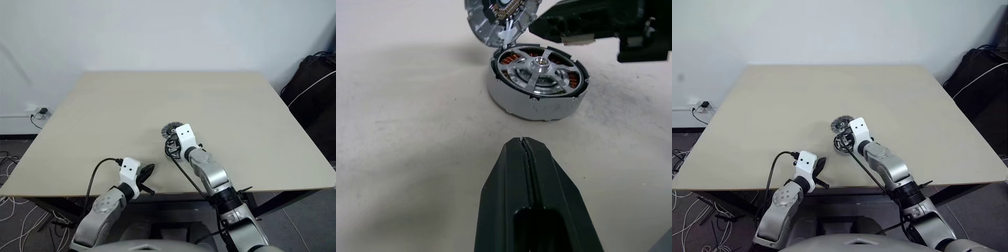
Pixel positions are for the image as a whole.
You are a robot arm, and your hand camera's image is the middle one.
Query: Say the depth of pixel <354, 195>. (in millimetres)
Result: ~119 millimetres.
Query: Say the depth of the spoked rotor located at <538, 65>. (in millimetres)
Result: ~193 millimetres.
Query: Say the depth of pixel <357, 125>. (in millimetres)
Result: ~152 millimetres.
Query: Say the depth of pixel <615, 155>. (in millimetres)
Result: ~163 millimetres.
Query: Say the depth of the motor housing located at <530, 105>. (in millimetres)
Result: ~164 millimetres.
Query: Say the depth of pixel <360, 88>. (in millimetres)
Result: ~178 millimetres.
